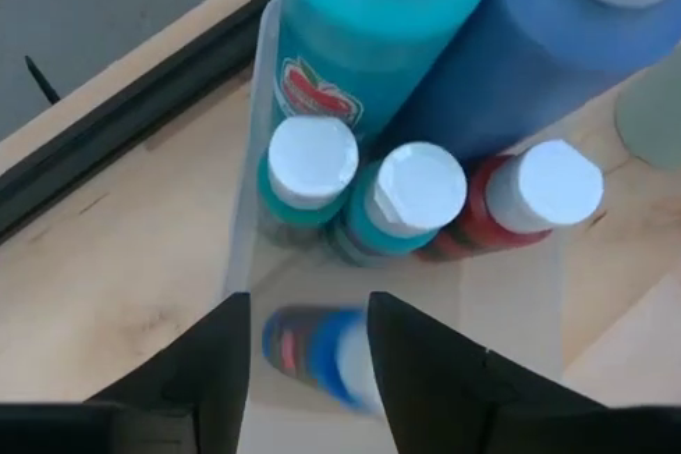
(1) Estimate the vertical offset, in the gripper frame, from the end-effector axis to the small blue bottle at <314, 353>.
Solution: 47 mm down.
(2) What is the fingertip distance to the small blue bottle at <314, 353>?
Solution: ~69 mm.
